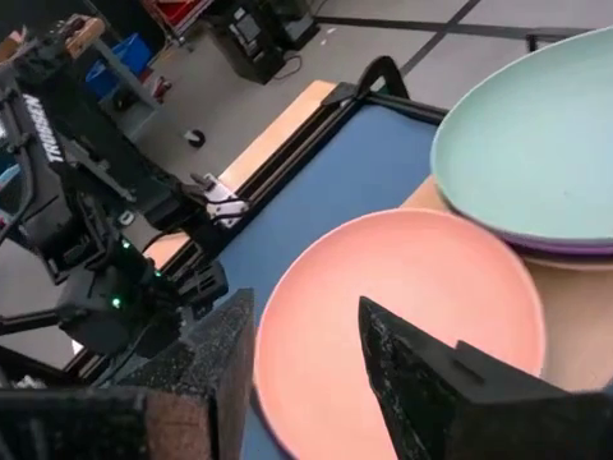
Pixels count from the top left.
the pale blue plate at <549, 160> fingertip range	31.2 centimetres
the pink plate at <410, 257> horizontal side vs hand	right
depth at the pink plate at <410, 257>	33.9 centimetres
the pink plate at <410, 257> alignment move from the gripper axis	right by 11.2 centimetres, down by 8.2 centimetres
